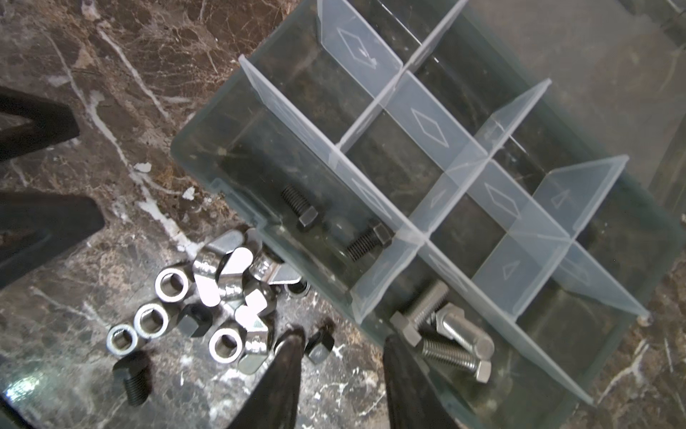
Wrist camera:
<question>Suppose someone pokes the black nut located at column 194, row 325 so it slides left in the picture; does it go away from the centre or toward the centre of the frame?</question>
<answer>away from the centre</answer>
<question>In a y-up frame laid over the photo, is the y component of the offset vector from the black hex-headed metal bolt located at column 377, row 236 toward the black nut located at column 194, row 325 negative or positive?</question>
<answer>negative</answer>
<question>If the arms must not cross, with one working from the image's left and the other from its right, which object goes to the right arm, the black nut located at column 194, row 325 or the black hex-headed metal bolt located at column 377, row 236?</question>
<answer>the black hex-headed metal bolt</answer>
